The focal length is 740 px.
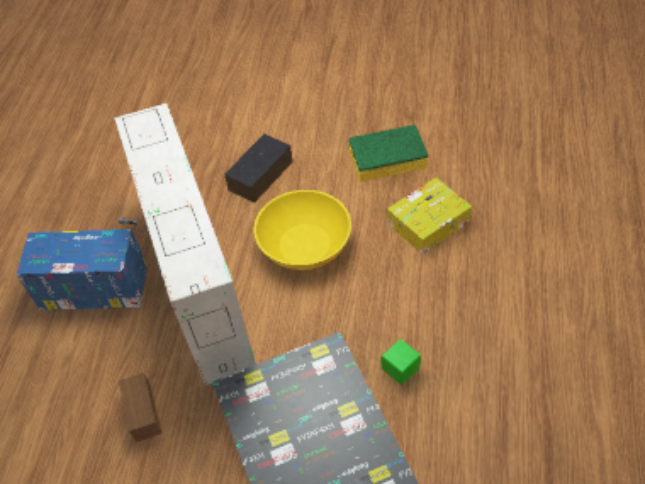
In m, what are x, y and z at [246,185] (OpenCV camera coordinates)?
(-0.098, -0.072, 0.977)

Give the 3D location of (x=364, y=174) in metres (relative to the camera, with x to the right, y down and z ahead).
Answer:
(0.056, -0.089, 0.996)

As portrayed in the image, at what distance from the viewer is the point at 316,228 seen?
3.142ft

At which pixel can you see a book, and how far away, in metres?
(318,454), 0.752 metres

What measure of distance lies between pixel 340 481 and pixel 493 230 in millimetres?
386

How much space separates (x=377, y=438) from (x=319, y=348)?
12.6 centimetres

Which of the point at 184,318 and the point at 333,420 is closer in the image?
the point at 184,318

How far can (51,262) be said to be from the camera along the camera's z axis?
2.822 feet

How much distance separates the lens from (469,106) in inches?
42.85

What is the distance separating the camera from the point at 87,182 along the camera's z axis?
1041 mm

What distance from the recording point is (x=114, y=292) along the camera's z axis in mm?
880

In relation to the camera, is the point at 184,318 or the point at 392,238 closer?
the point at 184,318

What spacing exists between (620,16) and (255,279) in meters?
0.74

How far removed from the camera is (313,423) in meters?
0.77

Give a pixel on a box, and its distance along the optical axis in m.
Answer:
(84, 269), 0.851 m

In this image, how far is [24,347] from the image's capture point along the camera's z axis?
2.881 feet

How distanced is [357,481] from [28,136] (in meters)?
0.71

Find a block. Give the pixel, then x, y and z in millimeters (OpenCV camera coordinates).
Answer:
(258, 168), at (-83, -95, 992)

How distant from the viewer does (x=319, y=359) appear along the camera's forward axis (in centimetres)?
82.3
